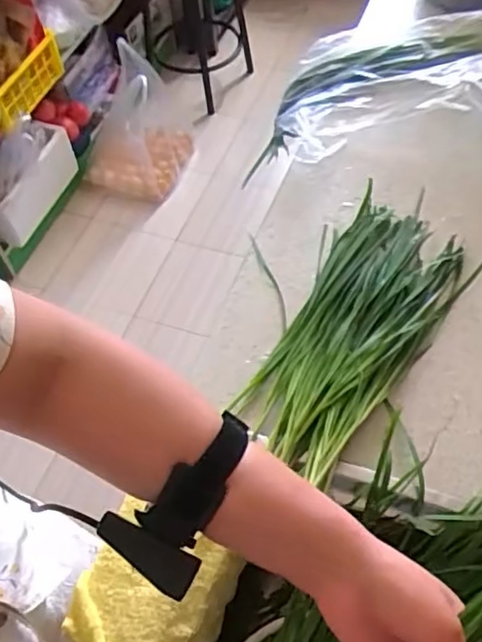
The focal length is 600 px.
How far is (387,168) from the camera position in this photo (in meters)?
0.849

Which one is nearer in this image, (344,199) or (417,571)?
(417,571)

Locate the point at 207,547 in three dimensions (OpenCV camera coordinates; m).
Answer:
(-0.033, 0.226, 0.583)

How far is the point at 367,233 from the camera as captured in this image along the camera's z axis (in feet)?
2.540

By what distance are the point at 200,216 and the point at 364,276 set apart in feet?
3.854

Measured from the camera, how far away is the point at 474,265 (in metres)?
0.735

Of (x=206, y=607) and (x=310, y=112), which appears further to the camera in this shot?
(x=310, y=112)

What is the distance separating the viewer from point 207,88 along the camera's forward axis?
2016 mm

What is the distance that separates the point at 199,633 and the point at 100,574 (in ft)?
0.363

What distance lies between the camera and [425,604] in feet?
1.132

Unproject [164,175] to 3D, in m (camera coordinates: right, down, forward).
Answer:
(-0.233, -0.442, 1.877)

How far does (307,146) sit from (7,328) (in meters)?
0.647

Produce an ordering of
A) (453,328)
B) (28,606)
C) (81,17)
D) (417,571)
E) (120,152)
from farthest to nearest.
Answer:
(120,152), (81,17), (453,328), (28,606), (417,571)

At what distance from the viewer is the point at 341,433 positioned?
59.7cm

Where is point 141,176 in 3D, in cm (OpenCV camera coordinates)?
(-30.2, -43.4, 186.6)

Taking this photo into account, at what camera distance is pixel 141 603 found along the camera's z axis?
54.8cm

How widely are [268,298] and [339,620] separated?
1.431ft

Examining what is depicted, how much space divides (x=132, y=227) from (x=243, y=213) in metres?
0.343

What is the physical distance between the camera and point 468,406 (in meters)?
0.641

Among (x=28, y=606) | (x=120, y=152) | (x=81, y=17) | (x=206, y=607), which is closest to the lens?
(x=28, y=606)

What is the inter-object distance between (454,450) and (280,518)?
1.066 ft

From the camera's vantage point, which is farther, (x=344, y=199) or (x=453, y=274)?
(x=344, y=199)

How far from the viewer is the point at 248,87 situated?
2.096 metres
